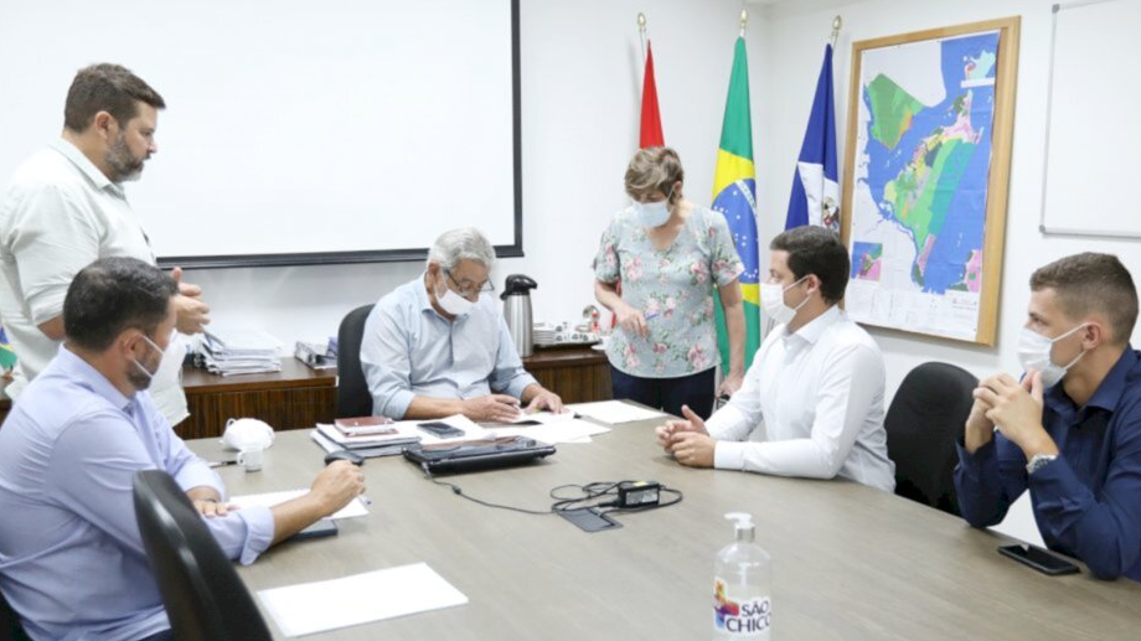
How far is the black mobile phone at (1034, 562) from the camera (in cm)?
187.0
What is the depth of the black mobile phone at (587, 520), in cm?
213.1
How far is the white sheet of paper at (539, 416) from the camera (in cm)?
310.2
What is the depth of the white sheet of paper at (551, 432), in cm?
292.0
